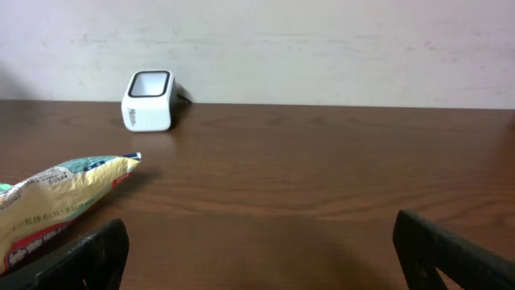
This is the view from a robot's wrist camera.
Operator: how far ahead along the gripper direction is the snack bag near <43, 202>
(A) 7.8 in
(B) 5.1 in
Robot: (B) 5.1 in
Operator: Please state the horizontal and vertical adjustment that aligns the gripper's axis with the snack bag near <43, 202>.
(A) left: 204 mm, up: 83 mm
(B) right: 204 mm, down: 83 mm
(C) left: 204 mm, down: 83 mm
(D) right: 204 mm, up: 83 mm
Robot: (C) left: 204 mm, down: 83 mm
